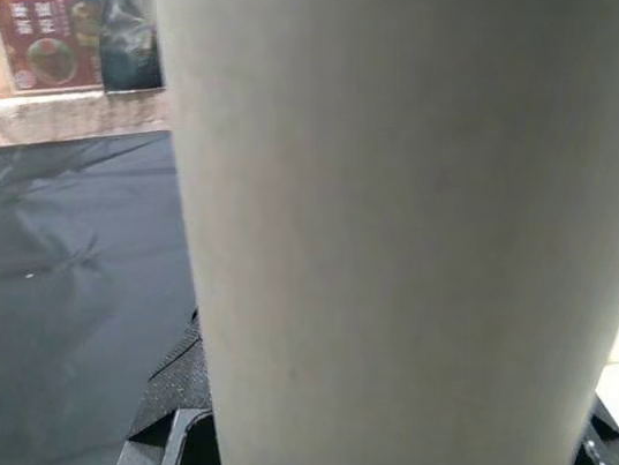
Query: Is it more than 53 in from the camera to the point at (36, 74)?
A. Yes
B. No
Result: B
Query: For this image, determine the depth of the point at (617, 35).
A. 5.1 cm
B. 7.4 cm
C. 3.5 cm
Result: C
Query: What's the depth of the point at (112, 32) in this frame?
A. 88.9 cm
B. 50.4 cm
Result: A
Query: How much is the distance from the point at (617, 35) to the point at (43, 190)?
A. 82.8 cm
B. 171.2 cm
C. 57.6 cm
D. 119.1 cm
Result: C
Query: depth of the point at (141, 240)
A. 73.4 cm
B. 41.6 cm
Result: B
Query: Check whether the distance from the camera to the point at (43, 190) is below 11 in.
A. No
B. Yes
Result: A
